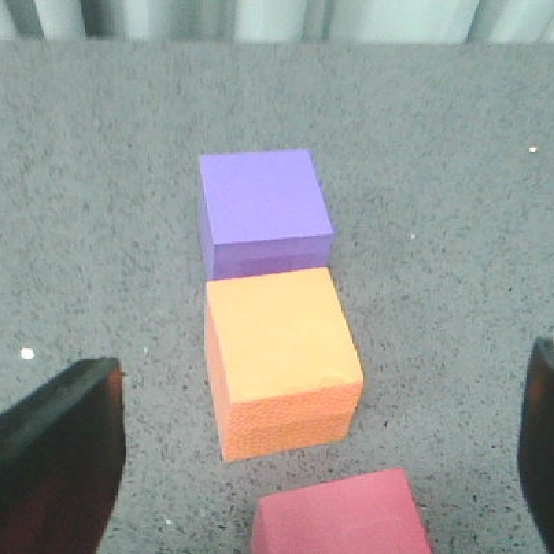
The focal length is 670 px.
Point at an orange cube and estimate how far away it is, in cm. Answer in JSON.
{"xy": [284, 368], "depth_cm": 28.3}
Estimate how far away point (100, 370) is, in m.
0.100
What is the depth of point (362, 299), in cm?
38.5
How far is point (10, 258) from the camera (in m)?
0.369
